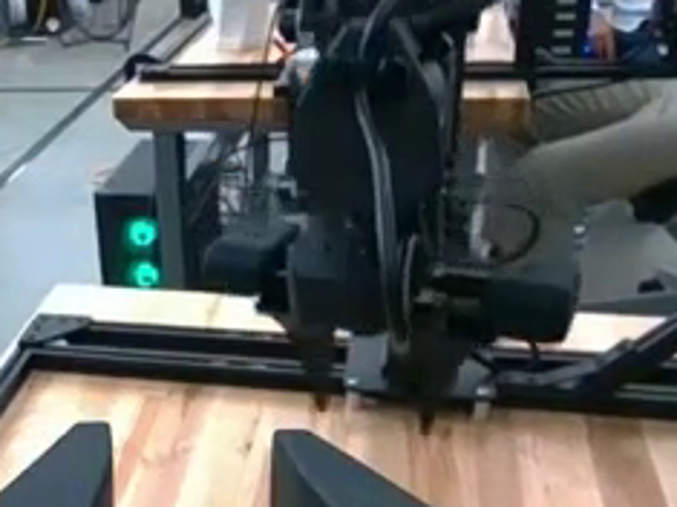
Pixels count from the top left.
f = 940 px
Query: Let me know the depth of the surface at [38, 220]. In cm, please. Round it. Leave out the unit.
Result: 354
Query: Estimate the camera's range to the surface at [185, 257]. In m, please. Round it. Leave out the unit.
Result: 2.15
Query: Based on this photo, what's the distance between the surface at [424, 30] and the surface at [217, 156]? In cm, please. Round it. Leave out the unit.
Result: 188
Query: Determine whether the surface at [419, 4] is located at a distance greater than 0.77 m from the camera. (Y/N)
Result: N
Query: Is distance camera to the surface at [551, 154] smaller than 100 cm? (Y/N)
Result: N
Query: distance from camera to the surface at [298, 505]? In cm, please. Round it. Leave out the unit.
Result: 9
